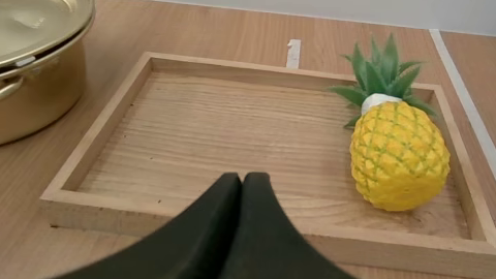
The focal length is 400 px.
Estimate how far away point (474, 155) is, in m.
0.312
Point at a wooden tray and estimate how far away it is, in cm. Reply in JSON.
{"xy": [187, 120], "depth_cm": 30.6}
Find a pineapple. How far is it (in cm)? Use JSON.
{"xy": [398, 151], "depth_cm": 22.2}
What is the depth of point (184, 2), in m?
0.484
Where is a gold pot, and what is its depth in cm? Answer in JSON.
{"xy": [24, 19], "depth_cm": 28.7}
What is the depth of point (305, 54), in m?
0.414
